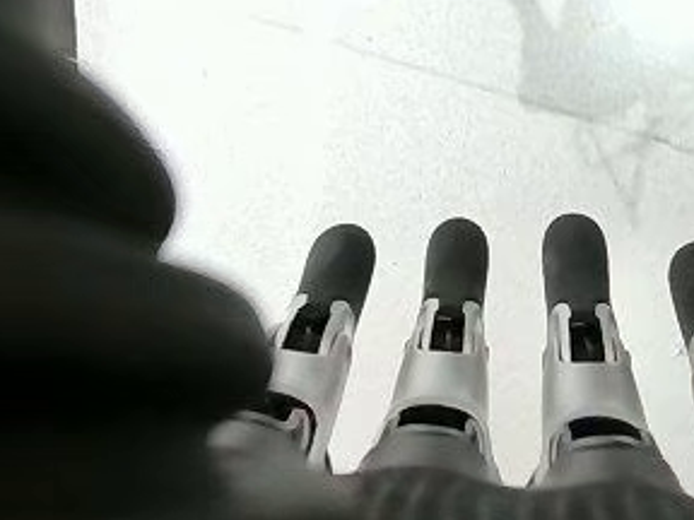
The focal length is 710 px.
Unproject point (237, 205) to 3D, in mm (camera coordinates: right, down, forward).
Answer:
(-107, -54, 729)

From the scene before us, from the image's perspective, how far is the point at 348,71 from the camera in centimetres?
61.9

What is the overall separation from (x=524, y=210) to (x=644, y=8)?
189 millimetres

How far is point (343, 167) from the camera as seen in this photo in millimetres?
662

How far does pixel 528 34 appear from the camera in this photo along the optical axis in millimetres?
538

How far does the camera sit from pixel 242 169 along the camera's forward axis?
707 millimetres

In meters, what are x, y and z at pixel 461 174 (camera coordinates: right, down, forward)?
(0.099, -0.074, 0.613)

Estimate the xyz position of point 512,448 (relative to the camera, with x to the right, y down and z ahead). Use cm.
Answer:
(16.5, 19.1, 70.5)

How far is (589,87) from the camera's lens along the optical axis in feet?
1.744

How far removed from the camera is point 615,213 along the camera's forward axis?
0.561 m

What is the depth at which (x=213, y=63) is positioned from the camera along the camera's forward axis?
0.669 metres

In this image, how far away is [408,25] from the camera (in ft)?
1.901

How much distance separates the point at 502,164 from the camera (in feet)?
1.943
